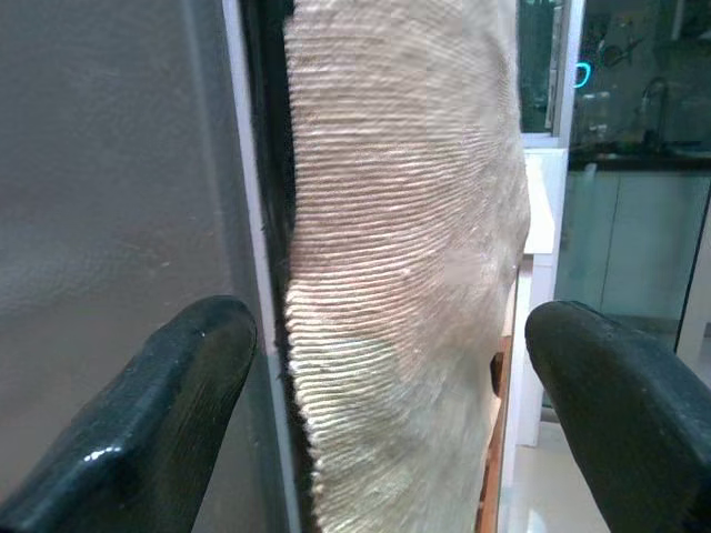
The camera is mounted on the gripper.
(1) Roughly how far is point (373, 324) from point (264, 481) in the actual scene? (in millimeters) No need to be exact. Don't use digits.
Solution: Seventy millimetres.
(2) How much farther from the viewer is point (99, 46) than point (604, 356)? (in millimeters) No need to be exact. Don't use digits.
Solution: Thirty-six millimetres.
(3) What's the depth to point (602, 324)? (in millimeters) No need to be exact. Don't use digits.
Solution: Eighty-one millimetres.
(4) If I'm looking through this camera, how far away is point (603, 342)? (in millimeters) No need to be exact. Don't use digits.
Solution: Seventy-six millimetres.
